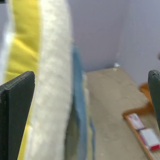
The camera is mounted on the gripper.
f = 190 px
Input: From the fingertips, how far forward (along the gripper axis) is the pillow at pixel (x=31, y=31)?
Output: 78 mm.
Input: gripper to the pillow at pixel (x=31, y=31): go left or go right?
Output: Left.
